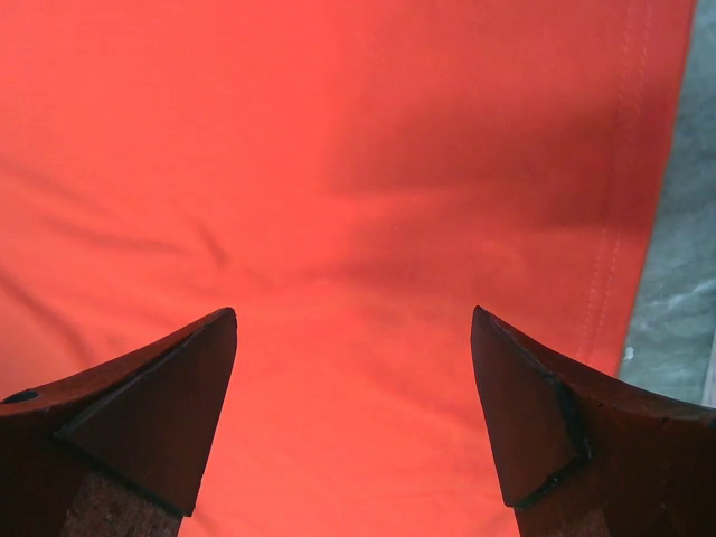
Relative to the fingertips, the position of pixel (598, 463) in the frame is lower.
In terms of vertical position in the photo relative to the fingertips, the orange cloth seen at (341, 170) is further up.
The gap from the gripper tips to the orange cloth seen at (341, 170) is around 8 centimetres.
